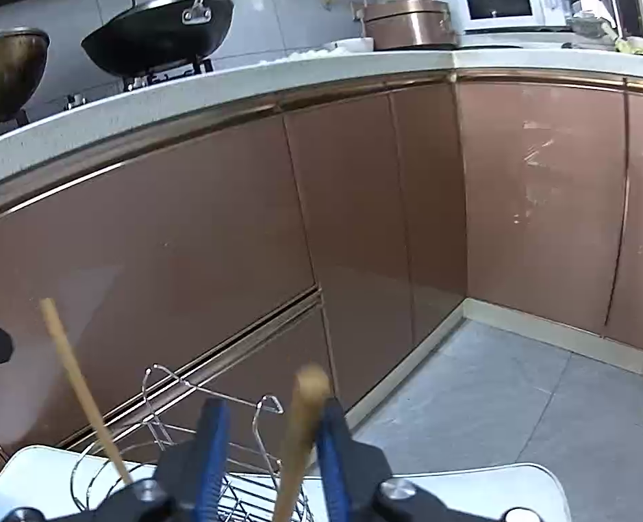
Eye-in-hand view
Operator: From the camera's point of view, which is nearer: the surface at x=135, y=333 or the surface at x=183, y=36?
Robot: surface at x=135, y=333
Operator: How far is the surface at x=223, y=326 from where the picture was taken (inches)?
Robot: 24
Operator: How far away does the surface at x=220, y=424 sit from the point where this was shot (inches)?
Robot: 4
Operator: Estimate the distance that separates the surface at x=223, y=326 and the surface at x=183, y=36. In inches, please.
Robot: 21
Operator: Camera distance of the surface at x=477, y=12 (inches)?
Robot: 50
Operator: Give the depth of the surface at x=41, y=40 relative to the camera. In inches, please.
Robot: 19
